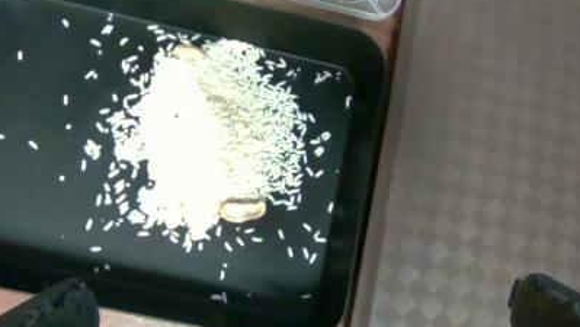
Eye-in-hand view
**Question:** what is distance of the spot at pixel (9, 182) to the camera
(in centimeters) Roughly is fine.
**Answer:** 29 cm.

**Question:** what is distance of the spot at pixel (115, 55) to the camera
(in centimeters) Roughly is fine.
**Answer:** 31 cm.

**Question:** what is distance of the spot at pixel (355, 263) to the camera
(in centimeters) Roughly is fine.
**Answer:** 30 cm.

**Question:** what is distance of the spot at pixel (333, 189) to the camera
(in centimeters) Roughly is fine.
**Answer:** 31 cm.

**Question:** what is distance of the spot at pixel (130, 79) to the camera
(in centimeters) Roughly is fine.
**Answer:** 31 cm.

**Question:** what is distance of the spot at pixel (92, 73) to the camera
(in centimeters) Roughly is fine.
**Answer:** 31 cm.

